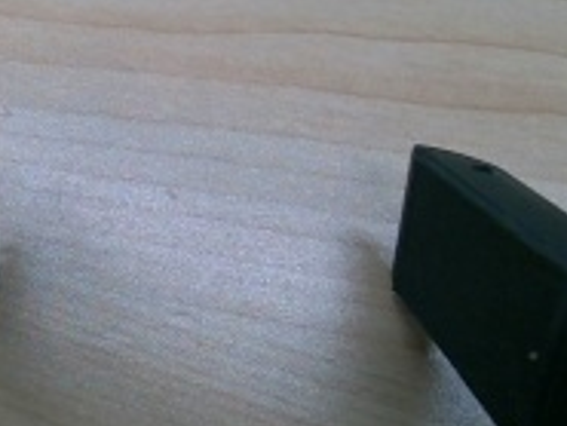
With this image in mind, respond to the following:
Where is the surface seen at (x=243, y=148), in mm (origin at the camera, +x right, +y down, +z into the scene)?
(-7, -11, 119)

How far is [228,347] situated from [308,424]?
0.016 m

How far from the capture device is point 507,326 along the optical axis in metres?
0.078

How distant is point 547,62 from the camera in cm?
14.1

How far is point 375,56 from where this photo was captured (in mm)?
133

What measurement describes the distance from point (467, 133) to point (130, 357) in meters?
0.073

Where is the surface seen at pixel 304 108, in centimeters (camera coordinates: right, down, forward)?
(0.3, -1.9, 12.5)

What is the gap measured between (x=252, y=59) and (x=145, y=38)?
0.021 meters

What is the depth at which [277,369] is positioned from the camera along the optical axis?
10.4cm

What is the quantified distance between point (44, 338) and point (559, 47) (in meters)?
0.113

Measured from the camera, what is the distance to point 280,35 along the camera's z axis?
131 mm

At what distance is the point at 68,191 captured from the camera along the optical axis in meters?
0.108

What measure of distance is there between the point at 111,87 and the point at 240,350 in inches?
2.07

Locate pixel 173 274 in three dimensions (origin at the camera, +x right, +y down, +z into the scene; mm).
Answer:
(-18, 10, 106)

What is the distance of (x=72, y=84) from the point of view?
0.117 m

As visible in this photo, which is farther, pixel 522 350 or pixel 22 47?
pixel 22 47

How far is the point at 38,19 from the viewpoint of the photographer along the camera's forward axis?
0.121 metres

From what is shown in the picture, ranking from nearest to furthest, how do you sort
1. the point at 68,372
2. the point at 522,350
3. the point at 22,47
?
the point at 522,350
the point at 68,372
the point at 22,47

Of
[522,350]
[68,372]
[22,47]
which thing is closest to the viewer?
[522,350]

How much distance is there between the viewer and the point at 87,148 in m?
0.112

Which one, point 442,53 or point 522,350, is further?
point 442,53

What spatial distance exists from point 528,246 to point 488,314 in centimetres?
1.0

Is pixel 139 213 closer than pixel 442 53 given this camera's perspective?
Yes
